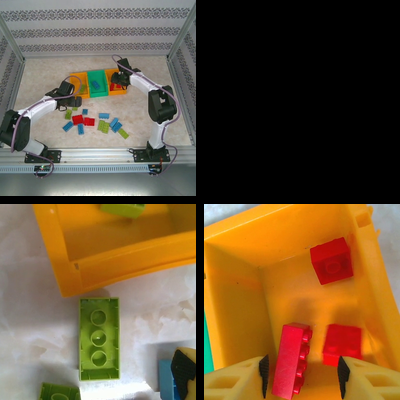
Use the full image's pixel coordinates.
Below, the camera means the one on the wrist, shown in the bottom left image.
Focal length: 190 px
In this wrist-cam shot, is the lime green brick seen at (98, 338) on the left or the right side of the fingers?
For the lime green brick seen at (98, 338), it's right.

Along the approach axis only, how far from the fingertips to the lime green brick seen at (98, 338)? [centimetres]
Roughly 4.6cm ahead of the tips.

